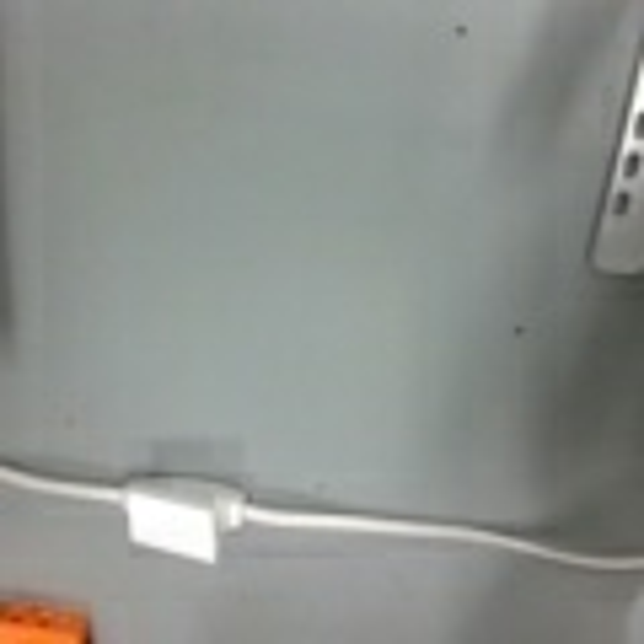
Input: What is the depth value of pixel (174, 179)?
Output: Depth: 33.0 centimeters.
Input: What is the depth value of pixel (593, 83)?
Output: Depth: 29.9 centimeters.
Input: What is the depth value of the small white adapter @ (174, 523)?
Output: Depth: 38.4 centimeters.
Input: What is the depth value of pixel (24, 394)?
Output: Depth: 38.5 centimeters.
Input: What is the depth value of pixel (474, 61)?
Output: Depth: 29.9 centimeters.
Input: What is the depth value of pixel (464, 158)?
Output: Depth: 31.6 centimeters.
